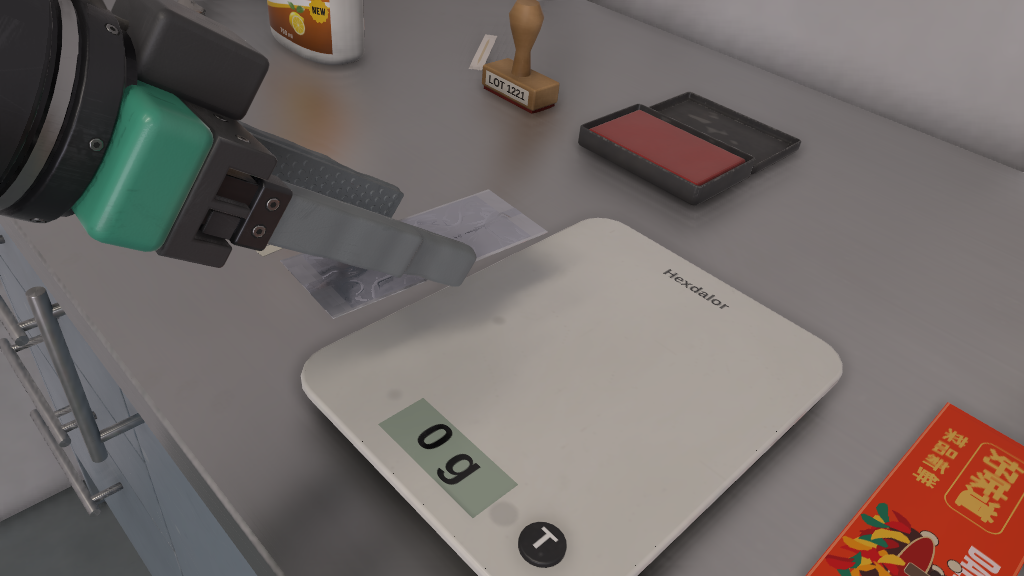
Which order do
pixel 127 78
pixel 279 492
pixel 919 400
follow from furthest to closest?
pixel 919 400 → pixel 279 492 → pixel 127 78

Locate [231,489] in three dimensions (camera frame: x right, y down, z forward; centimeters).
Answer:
(-11.4, 8.2, 30.5)

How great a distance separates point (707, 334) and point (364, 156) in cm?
27.5

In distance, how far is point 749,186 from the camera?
542 millimetres

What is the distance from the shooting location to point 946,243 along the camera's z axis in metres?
0.504

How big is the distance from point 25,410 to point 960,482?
4.306ft

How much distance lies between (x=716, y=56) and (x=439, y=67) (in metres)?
0.280

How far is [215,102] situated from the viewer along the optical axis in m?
0.223

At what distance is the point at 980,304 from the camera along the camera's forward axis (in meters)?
0.452

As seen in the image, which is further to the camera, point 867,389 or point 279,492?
point 867,389

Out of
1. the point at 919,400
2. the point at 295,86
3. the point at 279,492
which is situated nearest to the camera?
the point at 279,492

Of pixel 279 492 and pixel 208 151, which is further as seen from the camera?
pixel 279 492

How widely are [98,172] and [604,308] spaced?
0.823ft

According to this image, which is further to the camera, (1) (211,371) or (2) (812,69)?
(2) (812,69)

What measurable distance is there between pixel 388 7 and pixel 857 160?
18.73 inches

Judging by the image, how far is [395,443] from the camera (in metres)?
0.308

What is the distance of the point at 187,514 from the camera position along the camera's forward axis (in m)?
0.629

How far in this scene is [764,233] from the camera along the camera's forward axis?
1.620 ft

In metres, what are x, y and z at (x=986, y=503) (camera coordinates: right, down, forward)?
(0.207, 0.094, 0.328)

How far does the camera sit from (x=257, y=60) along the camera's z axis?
0.736 feet

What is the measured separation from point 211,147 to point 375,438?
0.147 m

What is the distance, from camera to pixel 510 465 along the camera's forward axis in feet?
0.999

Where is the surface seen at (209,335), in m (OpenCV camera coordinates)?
(-0.150, 0.024, 0.374)
